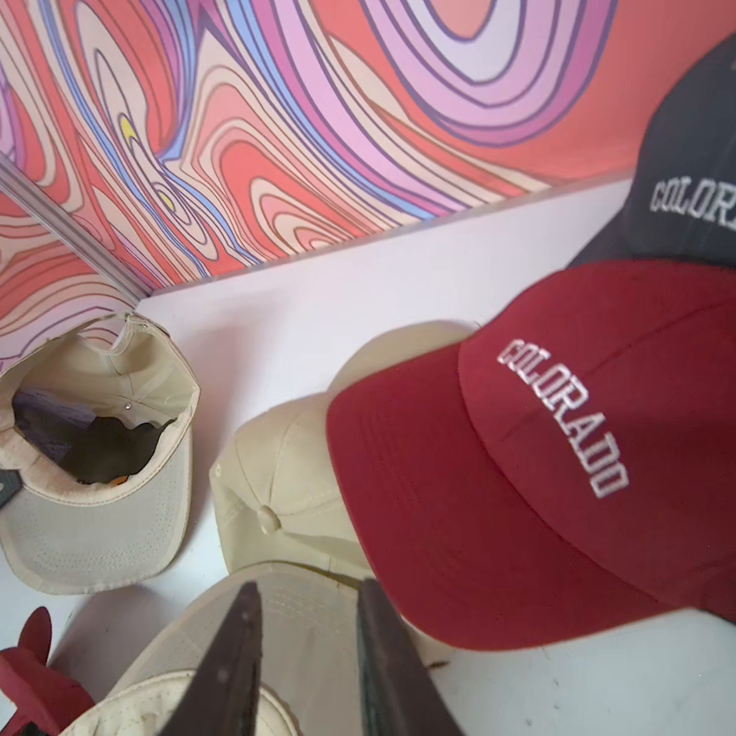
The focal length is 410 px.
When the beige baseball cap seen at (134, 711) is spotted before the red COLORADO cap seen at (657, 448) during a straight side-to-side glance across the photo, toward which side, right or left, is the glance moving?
right
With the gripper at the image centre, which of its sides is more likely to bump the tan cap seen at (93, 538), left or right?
left
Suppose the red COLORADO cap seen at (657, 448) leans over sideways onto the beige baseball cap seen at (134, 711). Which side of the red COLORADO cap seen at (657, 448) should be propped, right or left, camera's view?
left
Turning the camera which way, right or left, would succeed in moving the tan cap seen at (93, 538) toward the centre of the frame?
left
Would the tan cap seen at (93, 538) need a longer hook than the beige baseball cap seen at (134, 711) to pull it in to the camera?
yes
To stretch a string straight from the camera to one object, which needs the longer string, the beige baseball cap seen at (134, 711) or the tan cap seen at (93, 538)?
the tan cap
